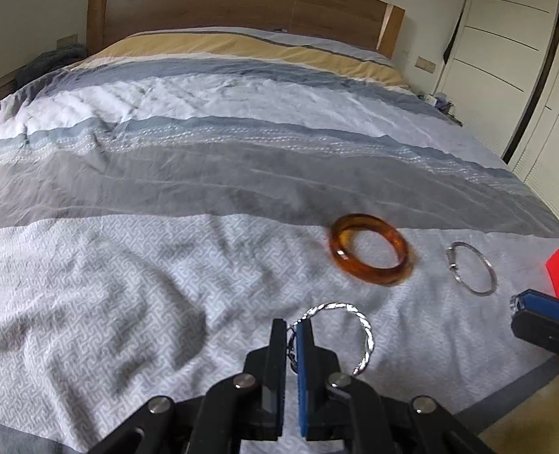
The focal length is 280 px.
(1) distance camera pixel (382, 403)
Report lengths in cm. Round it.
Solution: About 7 centimeters from the camera.
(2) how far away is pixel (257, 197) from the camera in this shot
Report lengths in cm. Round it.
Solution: It's 25 centimeters away.
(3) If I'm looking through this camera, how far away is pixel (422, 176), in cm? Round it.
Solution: It's roughly 37 centimeters from the lens.
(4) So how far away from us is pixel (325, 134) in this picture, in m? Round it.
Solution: 0.42 meters.
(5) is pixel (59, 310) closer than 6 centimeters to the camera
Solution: nope
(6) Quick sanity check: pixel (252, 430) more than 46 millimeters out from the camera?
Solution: yep
